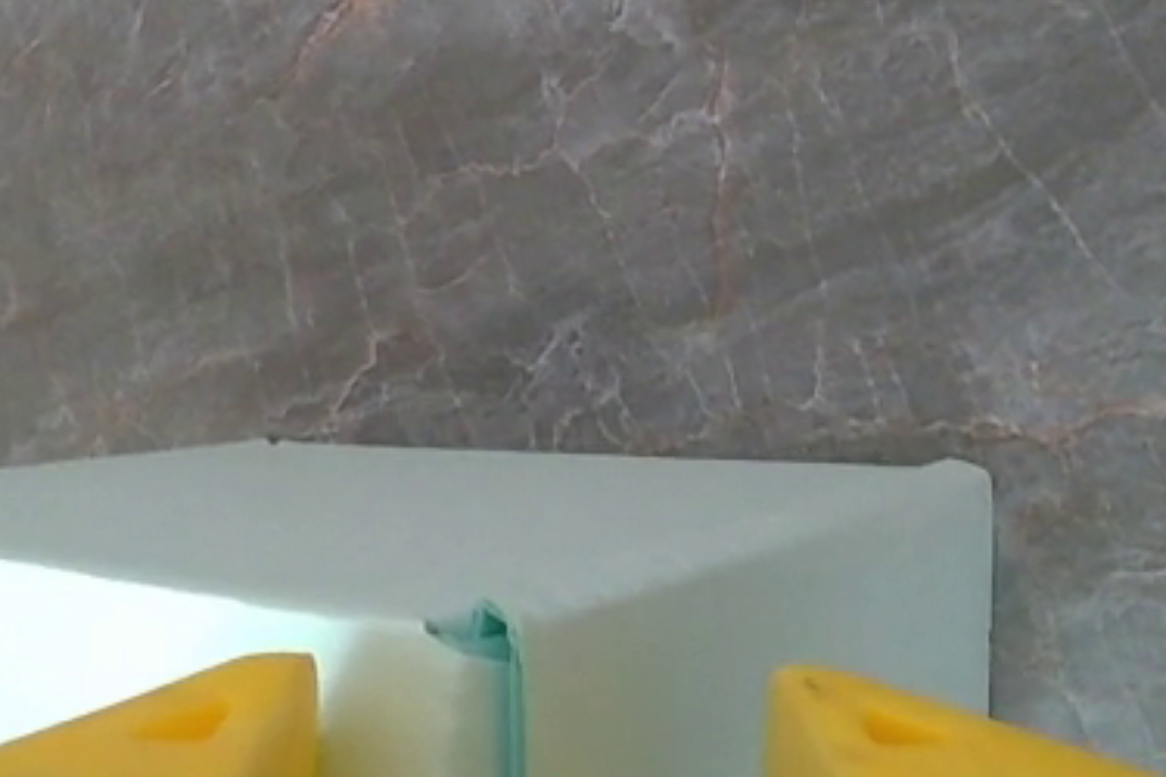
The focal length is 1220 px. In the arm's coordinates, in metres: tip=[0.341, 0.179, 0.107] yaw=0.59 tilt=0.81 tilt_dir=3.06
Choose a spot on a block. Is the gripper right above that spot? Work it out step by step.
Block: pixel (548, 638)
Spot straight below the gripper: (555, 720)
Gap right in the image ≈ 0.000 m
Gap up in the image ≈ 0.006 m
Image right, in the arm's axes = (cos(yaw), sin(yaw)) = (cos(0.59), sin(0.59)) = (0.831, 0.556)
Image up, in the arm's axes = (-sin(yaw), cos(yaw)) = (-0.556, 0.831)
Move = gap right * image right + gap up * image up = 0.000 * (0.831, 0.556) + 0.006 * (-0.556, 0.831) = (-0.003, 0.005) m
New position = tip + move = (0.341, 0.179) + (-0.003, 0.005) = (0.338, 0.184) m
Length of the move = sqrt((-0.003)^2 + 0.005^2) = 0.006 m
Lined up (within 0.02 m)? 0.006 < 0.02, so yes
